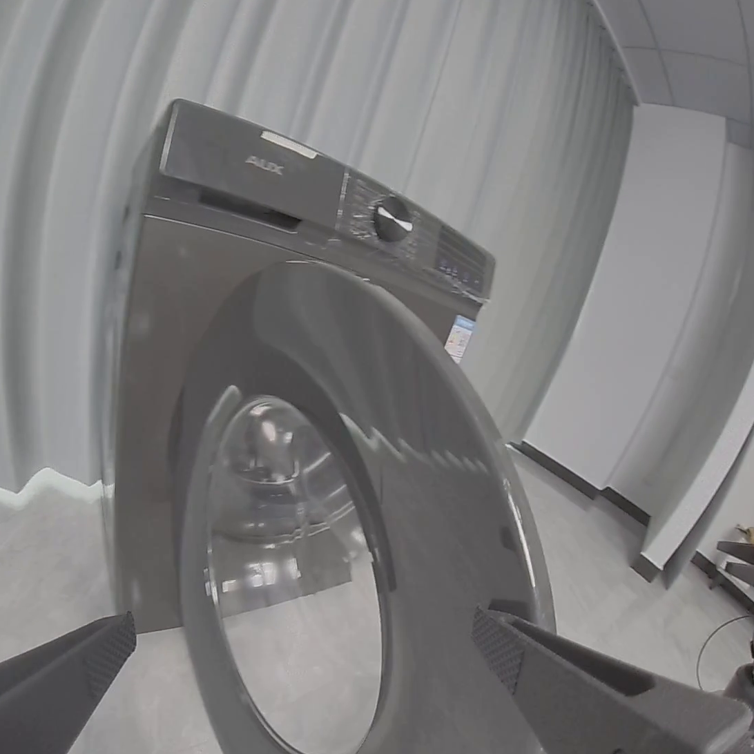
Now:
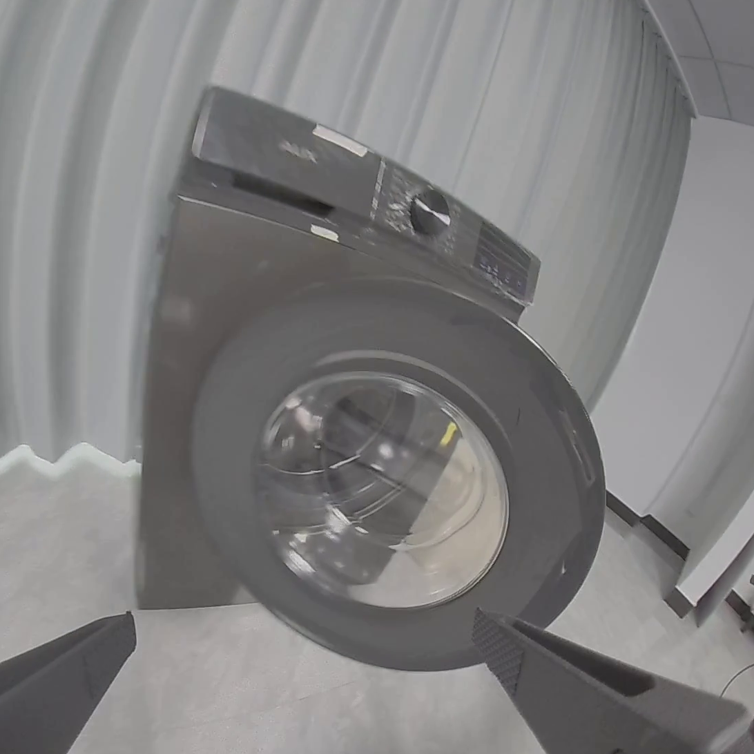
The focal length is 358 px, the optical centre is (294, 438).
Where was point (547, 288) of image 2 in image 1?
[501, 283]
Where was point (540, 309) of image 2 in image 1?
[494, 302]
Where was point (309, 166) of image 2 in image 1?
[275, 178]
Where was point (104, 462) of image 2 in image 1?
[69, 486]
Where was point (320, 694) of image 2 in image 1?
[314, 698]
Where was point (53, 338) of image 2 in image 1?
[7, 360]
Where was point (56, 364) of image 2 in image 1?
[12, 387]
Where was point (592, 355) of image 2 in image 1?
[542, 340]
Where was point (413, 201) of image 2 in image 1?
[376, 209]
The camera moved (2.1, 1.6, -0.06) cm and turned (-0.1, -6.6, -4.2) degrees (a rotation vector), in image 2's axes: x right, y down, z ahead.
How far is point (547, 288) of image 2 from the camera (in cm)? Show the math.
Same point in image 1: (501, 283)
Lens distortion: too large to triangulate
Depth ~ 129.4 cm
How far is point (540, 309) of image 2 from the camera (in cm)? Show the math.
Same point in image 1: (494, 302)
Lens distortion: too large to triangulate
Depth ~ 134.6 cm
